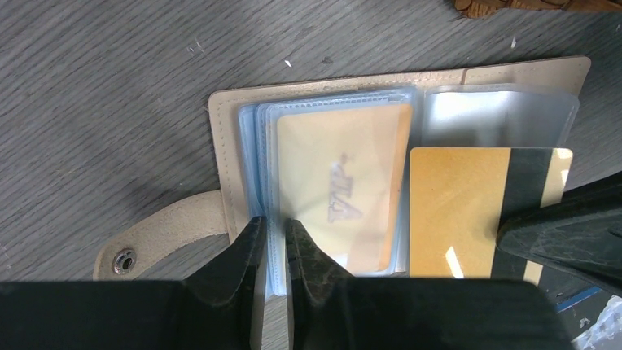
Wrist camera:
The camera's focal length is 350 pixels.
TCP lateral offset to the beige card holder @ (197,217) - 31 millimetres left
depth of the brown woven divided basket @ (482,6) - 124 millimetres
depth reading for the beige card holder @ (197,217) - 148 millimetres
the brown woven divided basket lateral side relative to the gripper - Right
